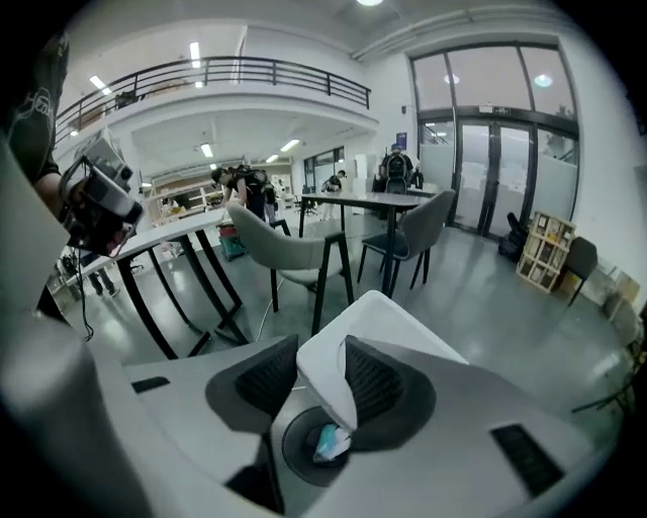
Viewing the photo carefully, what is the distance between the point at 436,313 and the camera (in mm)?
926

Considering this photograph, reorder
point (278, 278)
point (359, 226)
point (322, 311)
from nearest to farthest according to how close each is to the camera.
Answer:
point (322, 311) < point (278, 278) < point (359, 226)

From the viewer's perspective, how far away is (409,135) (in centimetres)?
259.7

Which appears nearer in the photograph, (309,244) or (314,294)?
(309,244)

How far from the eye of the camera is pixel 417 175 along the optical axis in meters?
2.723

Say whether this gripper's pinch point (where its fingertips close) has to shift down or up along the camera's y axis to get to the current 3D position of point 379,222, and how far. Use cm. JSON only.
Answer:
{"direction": "up", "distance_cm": 98.2}

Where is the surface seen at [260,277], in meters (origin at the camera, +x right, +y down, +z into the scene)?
(-0.640, 0.158, 1.518)

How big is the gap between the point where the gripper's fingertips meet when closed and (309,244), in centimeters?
42.4

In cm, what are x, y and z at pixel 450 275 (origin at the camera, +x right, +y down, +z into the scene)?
(132.5, 13.6, 130.9)

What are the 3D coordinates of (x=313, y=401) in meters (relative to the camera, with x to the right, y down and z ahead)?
(-0.036, 0.612, 0.539)

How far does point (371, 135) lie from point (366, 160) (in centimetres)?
85.7

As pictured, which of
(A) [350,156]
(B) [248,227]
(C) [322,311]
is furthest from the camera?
(A) [350,156]

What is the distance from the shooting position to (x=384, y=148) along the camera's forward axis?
3205mm

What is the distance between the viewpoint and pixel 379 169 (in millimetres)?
3158

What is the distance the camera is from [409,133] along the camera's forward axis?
101.51 inches

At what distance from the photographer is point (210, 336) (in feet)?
2.789

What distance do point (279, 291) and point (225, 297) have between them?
51.4 centimetres

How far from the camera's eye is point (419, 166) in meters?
2.708

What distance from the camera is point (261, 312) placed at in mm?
1072

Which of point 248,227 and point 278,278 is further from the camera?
point 278,278

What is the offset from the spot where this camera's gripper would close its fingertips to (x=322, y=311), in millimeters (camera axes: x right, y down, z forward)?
(13, 291, 947)

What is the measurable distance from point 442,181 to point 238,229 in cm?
405.8

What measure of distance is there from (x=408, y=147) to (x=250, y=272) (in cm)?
407.3

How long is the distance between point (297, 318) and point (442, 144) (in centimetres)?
427.7

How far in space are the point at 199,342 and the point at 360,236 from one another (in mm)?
2450

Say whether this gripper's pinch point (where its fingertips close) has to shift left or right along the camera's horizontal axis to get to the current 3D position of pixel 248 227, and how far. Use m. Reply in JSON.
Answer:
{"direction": "left", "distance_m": 0.234}

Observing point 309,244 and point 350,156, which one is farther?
point 350,156
